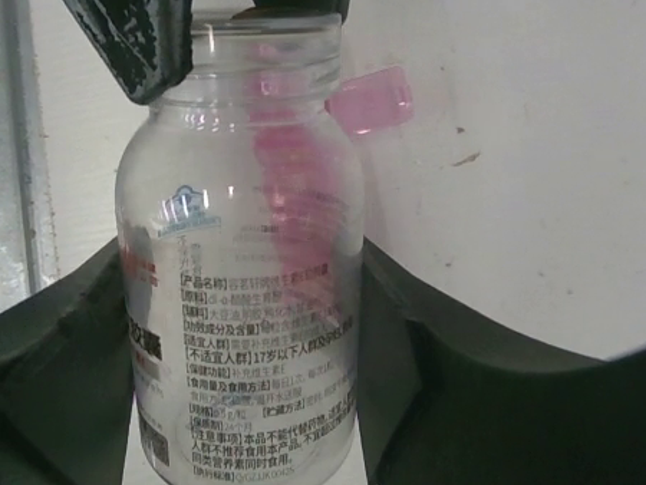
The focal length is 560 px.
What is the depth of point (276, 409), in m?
0.11
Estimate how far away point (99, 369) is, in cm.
9.9
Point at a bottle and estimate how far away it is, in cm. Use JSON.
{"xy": [239, 182], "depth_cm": 9.6}
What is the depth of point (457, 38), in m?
0.31
